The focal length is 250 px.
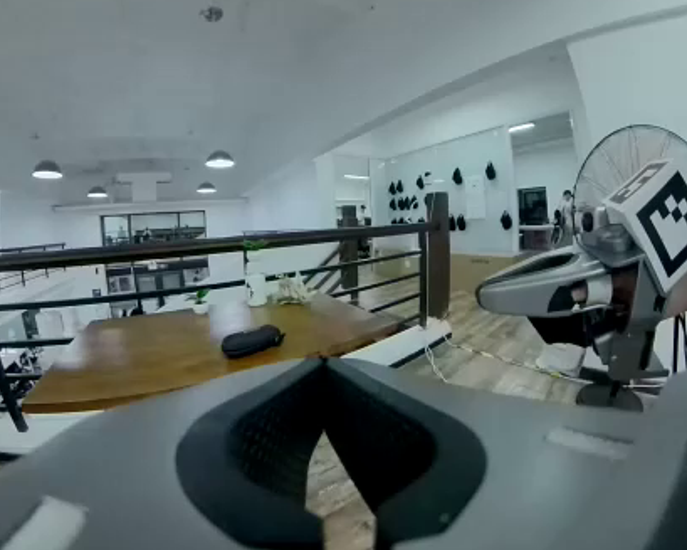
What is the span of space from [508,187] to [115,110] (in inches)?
230.82

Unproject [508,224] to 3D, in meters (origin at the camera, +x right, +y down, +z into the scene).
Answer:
(2.270, -0.630, 3.142)

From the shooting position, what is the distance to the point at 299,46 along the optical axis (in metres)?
2.321

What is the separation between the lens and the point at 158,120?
300.8cm

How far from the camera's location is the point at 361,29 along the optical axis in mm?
2010

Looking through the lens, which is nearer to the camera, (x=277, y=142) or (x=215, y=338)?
(x=215, y=338)

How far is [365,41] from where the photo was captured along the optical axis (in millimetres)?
2037

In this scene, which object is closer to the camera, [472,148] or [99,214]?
[472,148]

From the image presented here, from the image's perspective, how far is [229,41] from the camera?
6.512 ft

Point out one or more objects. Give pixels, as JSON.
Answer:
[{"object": "standing fan", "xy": [629, 158]}]

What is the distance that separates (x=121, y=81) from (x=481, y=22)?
4096 millimetres

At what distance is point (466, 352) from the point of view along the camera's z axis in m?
1.887

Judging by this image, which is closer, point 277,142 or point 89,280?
point 277,142

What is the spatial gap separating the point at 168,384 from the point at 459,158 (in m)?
4.202

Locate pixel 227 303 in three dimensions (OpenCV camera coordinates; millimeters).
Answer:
(-486, 130, 1010)

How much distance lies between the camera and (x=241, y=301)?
1033mm

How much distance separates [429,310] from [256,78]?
11.859 feet

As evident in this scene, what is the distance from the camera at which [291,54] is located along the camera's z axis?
8.021 feet
